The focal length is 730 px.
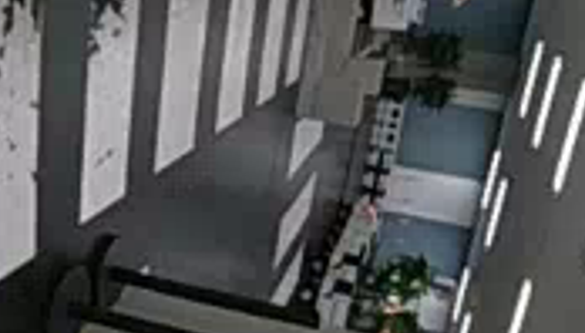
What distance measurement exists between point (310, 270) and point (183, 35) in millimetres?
7212

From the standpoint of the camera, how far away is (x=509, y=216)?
11.323 metres

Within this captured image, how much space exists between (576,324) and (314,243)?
428.7 cm

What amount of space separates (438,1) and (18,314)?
45.818 feet

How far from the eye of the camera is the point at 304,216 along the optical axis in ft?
28.326

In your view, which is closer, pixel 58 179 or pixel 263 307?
pixel 58 179

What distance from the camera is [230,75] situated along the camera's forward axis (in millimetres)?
4298

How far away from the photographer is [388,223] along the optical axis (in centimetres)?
1598.8

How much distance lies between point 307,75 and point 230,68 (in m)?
2.589

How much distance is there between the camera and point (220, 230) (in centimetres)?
479.8

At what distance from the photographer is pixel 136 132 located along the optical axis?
9.811ft

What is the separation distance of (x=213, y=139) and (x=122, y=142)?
1.334 m

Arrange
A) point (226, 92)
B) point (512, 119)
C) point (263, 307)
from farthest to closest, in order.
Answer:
point (512, 119) → point (226, 92) → point (263, 307)

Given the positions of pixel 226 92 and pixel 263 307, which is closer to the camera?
pixel 263 307

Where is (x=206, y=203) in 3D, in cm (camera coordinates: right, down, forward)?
(-51.8, 22.0, 429.5)

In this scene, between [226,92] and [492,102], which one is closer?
[226,92]

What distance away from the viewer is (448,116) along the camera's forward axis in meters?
15.484

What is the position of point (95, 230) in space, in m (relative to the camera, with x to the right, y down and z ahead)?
(-0.767, 0.247, 2.752)

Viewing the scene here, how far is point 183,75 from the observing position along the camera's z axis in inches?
135.43

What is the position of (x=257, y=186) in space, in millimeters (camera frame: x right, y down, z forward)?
(-293, 159, 5677)

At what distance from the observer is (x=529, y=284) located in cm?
874.6

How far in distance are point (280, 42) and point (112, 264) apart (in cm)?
287.5

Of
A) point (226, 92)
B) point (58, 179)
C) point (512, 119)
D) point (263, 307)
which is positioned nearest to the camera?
point (58, 179)
